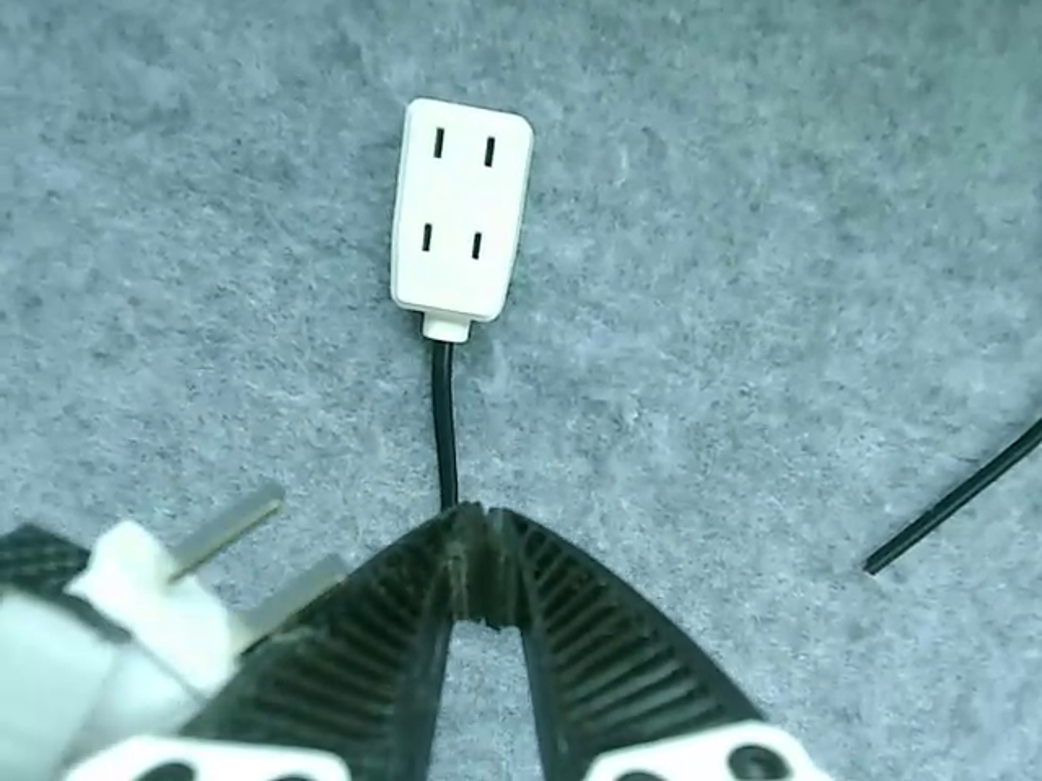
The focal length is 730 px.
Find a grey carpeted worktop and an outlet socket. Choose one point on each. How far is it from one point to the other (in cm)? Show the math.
Grey carpeted worktop: pixel (782, 293), depth ≈ 19.8 cm
Outlet socket: pixel (464, 210), depth ≈ 17.7 cm
Offset in the image plane ≈ 8.5 cm
Depth offset = 19.8 − 17.7 = 2.1 cm
Total distance = √(offset in the image plane² + depth offset²) = √(8.5² + 2.1²) = 8.8 cm
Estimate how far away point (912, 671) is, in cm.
20.8
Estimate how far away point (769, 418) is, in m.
0.201
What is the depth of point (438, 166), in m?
0.175
